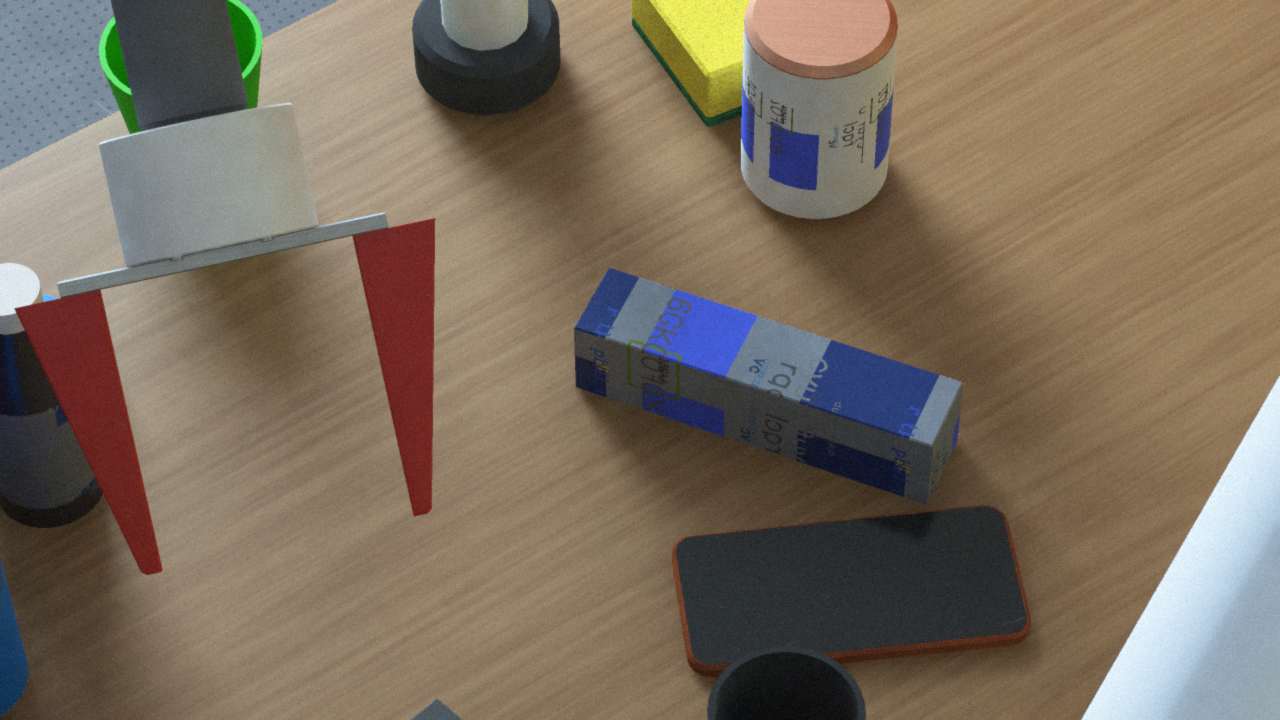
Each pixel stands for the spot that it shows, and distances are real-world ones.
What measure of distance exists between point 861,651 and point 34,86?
5.133 ft

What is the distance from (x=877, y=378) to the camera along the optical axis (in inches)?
62.97

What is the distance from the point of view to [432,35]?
175.6 centimetres

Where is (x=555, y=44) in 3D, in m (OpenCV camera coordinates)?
(-0.043, -0.161, 1.761)

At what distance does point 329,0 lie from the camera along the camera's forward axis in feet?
9.852

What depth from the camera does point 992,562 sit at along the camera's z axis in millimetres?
1579

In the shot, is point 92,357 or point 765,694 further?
point 765,694

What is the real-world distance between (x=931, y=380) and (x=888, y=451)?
0.039 meters

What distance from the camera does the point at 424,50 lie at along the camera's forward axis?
175.3 centimetres

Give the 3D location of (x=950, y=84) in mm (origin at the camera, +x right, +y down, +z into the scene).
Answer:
(160, -142, 1780)

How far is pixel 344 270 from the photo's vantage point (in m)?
1.703

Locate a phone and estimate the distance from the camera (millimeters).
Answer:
(852, 587), 1570 millimeters

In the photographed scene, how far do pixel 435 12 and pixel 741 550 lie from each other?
14.01 inches

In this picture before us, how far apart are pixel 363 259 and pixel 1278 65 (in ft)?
2.221

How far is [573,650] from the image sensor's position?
1.560 meters

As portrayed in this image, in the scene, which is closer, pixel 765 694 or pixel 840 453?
pixel 765 694

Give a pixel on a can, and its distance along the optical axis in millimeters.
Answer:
(817, 103), 1651 millimeters

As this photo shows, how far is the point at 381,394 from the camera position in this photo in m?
1.654

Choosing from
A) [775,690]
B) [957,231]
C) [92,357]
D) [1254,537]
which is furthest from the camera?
[957,231]
